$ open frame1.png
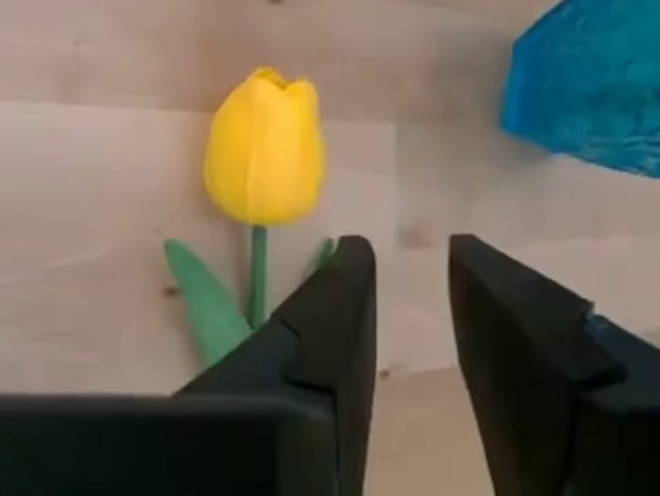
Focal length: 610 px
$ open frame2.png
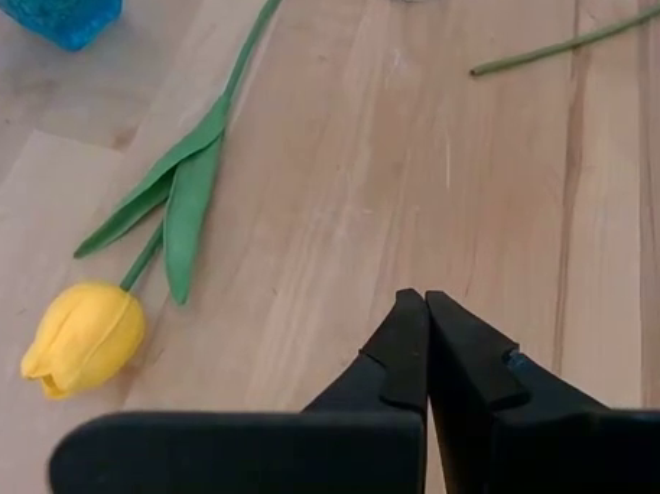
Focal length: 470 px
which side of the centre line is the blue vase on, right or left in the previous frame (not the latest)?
right
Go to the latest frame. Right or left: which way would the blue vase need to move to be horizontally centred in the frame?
right
